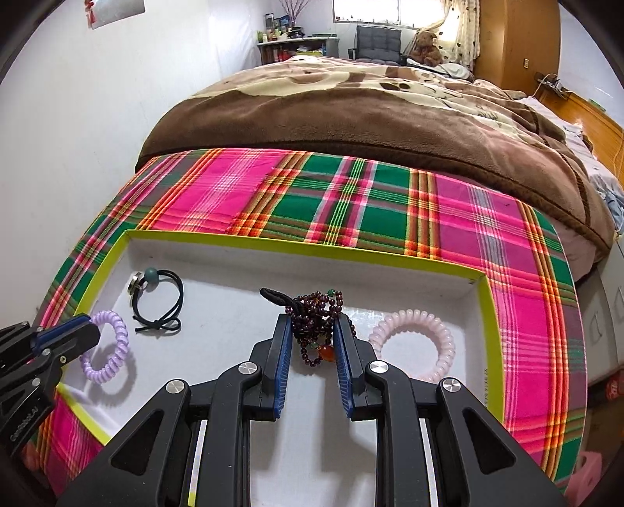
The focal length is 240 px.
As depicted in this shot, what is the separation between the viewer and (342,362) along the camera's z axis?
3.40 inches

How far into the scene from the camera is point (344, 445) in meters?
0.097

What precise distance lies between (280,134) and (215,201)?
1.229 feet

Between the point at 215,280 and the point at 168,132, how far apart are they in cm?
67.7

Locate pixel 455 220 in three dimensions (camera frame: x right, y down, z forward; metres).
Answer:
(0.131, -0.037, 0.186)

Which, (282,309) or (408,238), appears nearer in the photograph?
(282,309)

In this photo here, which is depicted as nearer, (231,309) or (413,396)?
(413,396)

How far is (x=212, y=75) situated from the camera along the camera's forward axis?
135.2 cm

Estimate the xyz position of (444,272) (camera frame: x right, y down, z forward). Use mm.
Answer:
(79, 6, 126)

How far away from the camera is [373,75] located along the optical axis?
2.404ft

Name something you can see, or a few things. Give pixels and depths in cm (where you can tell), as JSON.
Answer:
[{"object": "pale pink spiral coil bracelet", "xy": [413, 343]}, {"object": "brown blanket", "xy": [351, 121], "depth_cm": 48.6}]

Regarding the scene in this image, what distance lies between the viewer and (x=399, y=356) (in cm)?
12.3

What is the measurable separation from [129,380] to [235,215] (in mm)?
165

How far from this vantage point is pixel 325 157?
253mm

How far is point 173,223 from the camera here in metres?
0.211

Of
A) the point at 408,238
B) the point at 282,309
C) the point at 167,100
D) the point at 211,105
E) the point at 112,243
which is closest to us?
the point at 282,309

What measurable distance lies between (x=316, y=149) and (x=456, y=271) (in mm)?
464

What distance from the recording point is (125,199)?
0.803 feet
